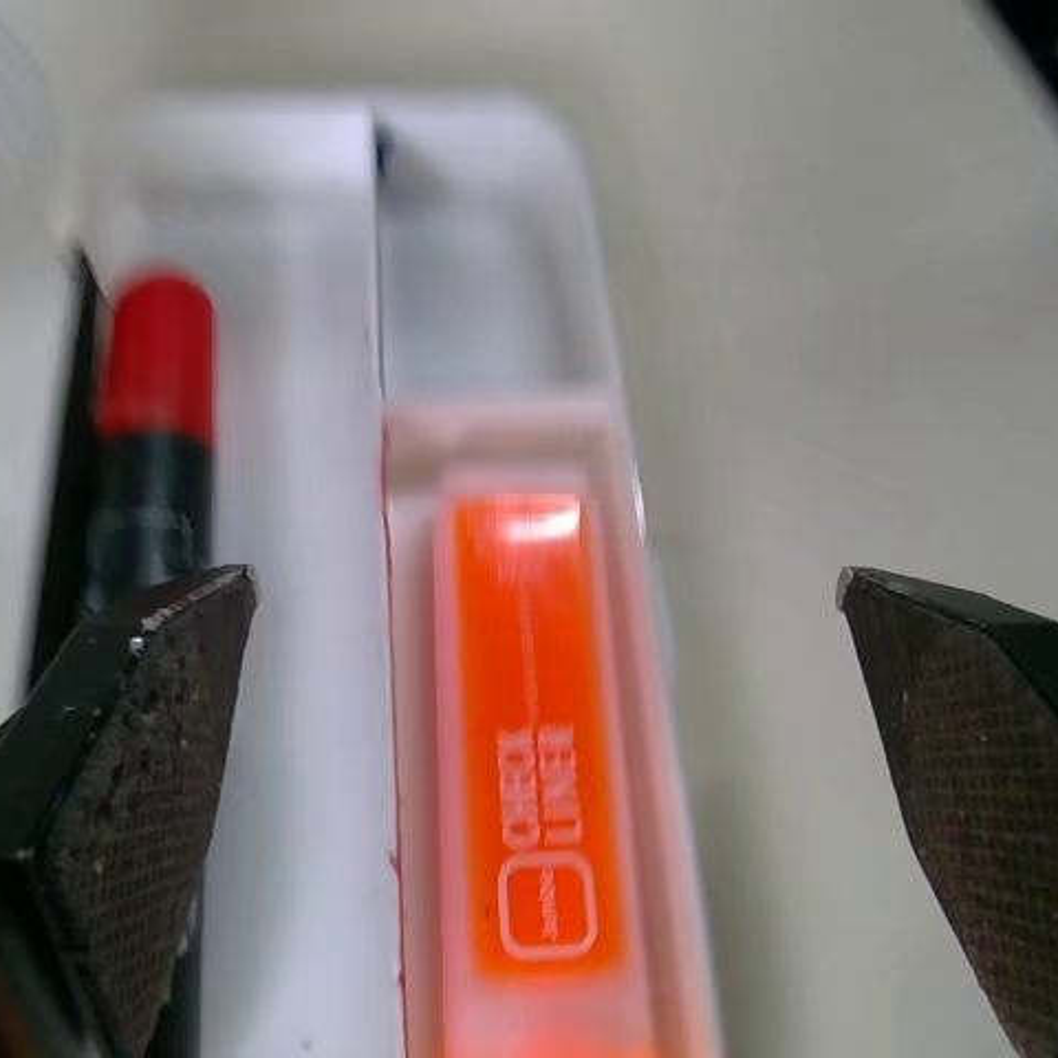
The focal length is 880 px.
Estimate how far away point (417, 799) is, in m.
0.12
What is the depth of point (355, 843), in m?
0.12
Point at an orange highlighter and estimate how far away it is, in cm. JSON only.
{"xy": [538, 887], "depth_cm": 11.2}
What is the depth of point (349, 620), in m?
0.14
